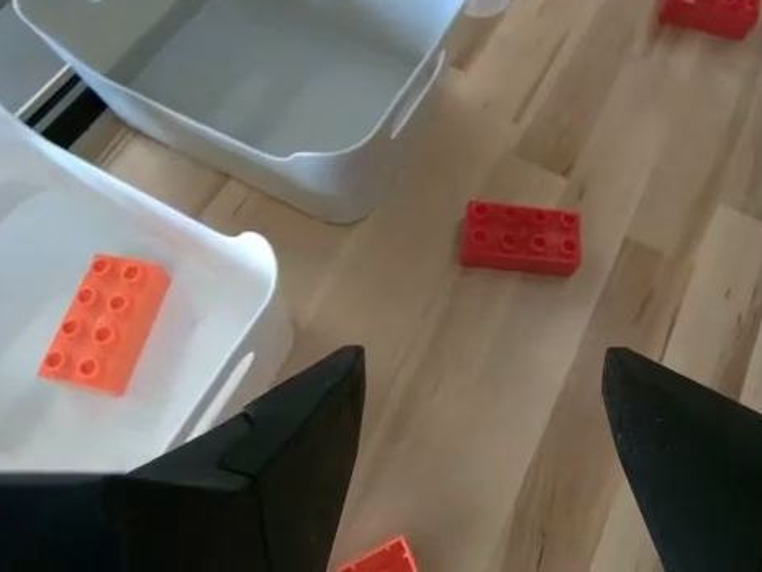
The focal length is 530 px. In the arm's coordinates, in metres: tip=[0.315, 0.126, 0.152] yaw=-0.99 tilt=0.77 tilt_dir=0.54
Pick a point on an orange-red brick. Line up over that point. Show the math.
Orange-red brick: at (104, 323)
Where the gripper would land: (453, 456)
Offset right in the picture ≈ -0.164 m
Offset up in the picture ≈ 0.055 m
Picture right, in the arm's axes = (cos(yaw), sin(yaw)) = (cos(-0.99), sin(-0.99)) = (0.549, -0.836)
Picture up, in the arm's axes = (-sin(yaw), cos(yaw)) = (0.836, 0.549)
Move = offset right × picture right + offset up × picture up = -0.164 × (0.549, -0.836) + 0.055 × (0.836, 0.549) = (-0.044, 0.167) m
New position = tip + move = (0.315, 0.126) + (-0.044, 0.167) = (0.271, 0.293) m
Length of the move = √((-0.044)² + 0.167²) = 0.173 m
Already lined up (within 0.02 m)? 0.173 ≥ 0.02, so no
